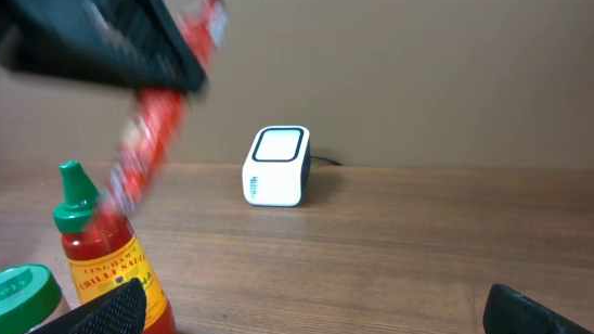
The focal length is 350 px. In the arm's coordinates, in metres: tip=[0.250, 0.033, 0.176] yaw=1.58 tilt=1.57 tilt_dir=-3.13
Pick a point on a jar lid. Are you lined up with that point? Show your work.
Jar lid: at (16, 297)
Spot straight below the gripper: below the picture
Offset right in the picture ≈ -0.232 m
Offset up in the picture ≈ 0.124 m
Picture right, in the arm's axes = (cos(yaw), sin(yaw)) = (cos(1.58), sin(1.58)) = (-0.009, 1.000)
Picture up, in the arm's axes = (-sin(yaw), cos(yaw)) = (-1.000, -0.009)
Move = offset right × picture right + offset up × picture up = -0.232 × (-0.009, 1.000) + 0.124 × (-1.000, -0.009) = (-0.122, -0.233) m
New position = tip + move = (0.250, 0.033) + (-0.122, -0.233) = (0.128, -0.200) m
Length of the move = √((-0.122)² + (-0.233)²) = 0.263 m
Lined up (within 0.02 m)? 0.263 ≥ 0.02, so no
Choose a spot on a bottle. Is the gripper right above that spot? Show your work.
Bottle: at (107, 259)
Spot straight below the gripper: below the picture
Offset right in the picture ≈ -0.150 m
Offset up in the picture ≈ 0.121 m
Picture right, in the arm's axes = (cos(yaw), sin(yaw)) = (cos(1.58), sin(1.58)) = (-0.009, 1.000)
Picture up, in the arm's axes = (-sin(yaw), cos(yaw)) = (-1.000, -0.009)
Move = offset right × picture right + offset up × picture up = -0.150 × (-0.009, 1.000) + 0.121 × (-1.000, -0.009) = (-0.120, -0.151) m
New position = tip + move = (0.250, 0.033) + (-0.120, -0.151) = (0.130, -0.118) m
Length of the move = √((-0.120)² + (-0.151)²) = 0.193 m
Lined up (within 0.02 m)? 0.193 ≥ 0.02, so no
